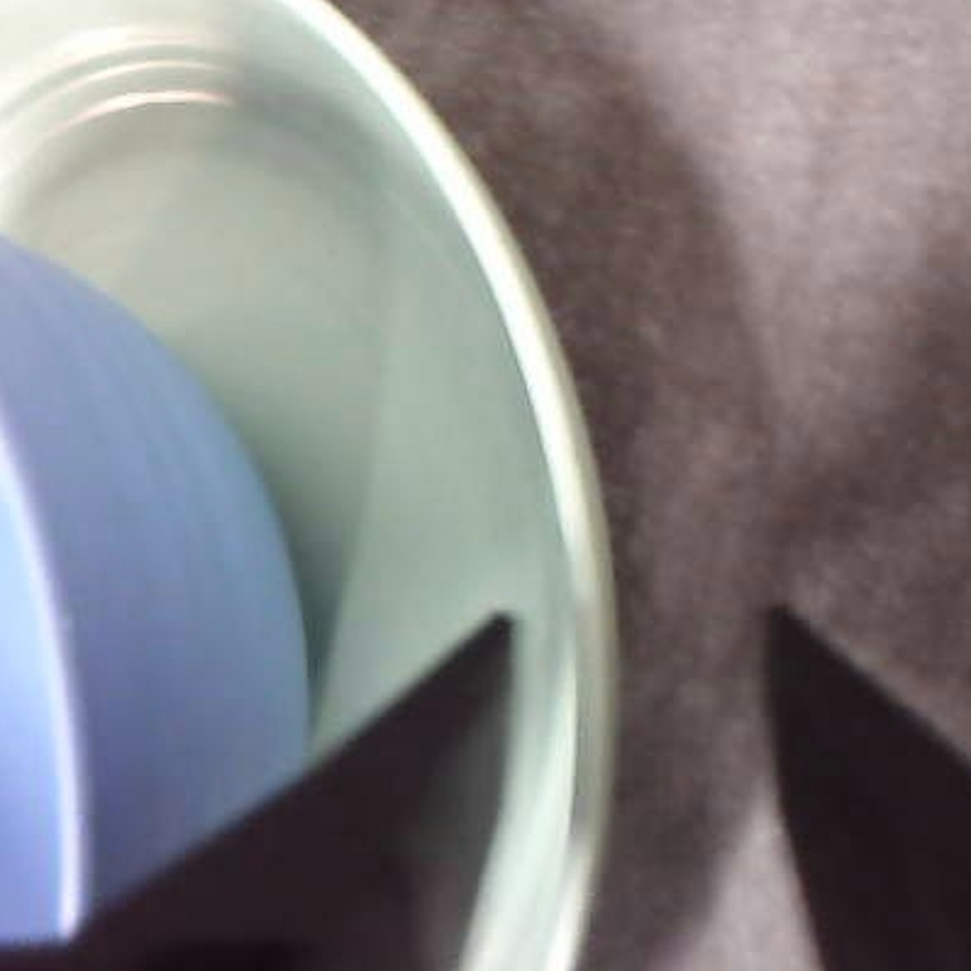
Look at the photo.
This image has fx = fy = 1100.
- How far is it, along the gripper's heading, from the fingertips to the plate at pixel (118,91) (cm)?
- Around 7.9 centimeters forward.
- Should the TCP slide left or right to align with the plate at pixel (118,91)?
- Easy: left.
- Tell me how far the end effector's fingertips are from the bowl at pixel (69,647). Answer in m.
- Distance is 0.057 meters.
